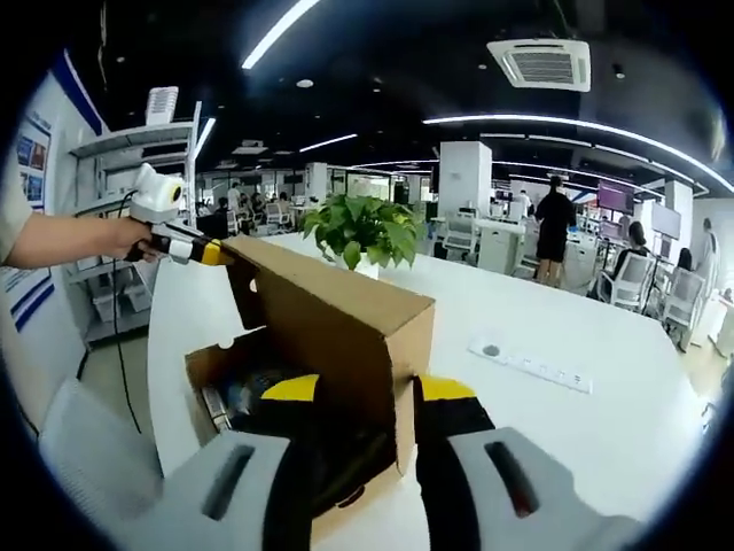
depth at the spot at [437, 126]: 14.2 ft
depth at the spot at [233, 185]: 18.3 ft
depth at the spot at [517, 163]: 16.5 ft
depth at the spot at [207, 412]: 0.8 ft
depth at the spot at [458, 305]: 2.2 ft
depth at the spot at [221, 202]: 17.2 ft
